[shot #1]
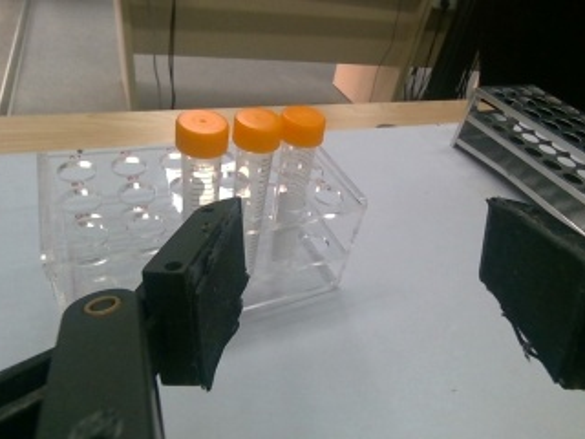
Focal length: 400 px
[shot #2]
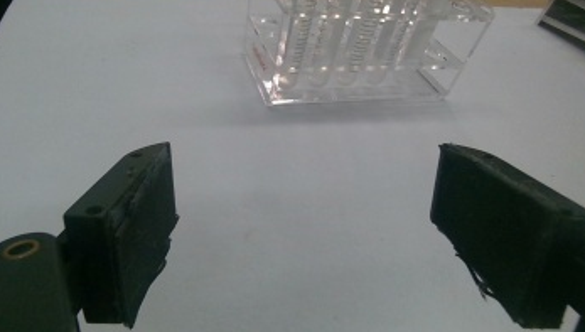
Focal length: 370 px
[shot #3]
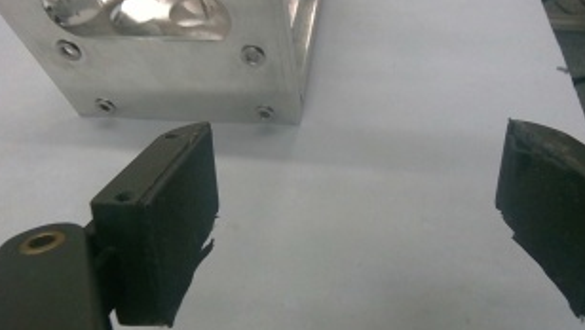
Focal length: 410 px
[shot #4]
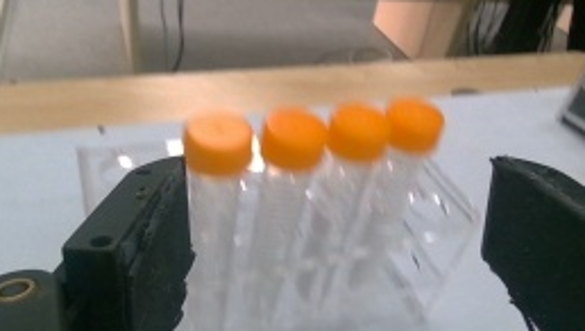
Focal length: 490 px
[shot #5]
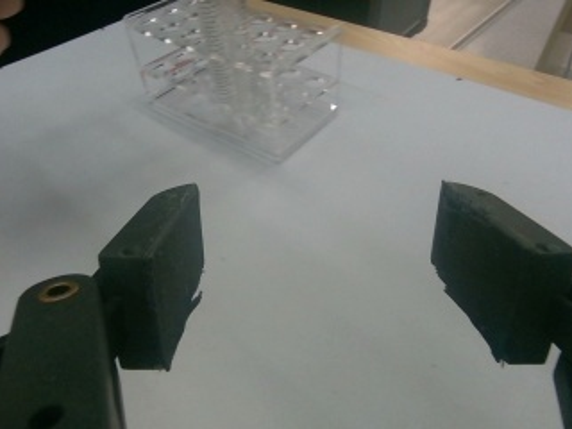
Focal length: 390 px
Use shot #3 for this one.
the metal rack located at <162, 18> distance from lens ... 150 mm.
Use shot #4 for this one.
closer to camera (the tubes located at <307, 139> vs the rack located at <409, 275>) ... The tubes.
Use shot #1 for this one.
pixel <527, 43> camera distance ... 1162 mm.
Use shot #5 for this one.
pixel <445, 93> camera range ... 345 mm.
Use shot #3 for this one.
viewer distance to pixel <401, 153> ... 163 mm.
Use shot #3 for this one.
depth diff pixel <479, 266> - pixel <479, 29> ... -71 mm.
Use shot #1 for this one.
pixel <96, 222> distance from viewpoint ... 182 mm.
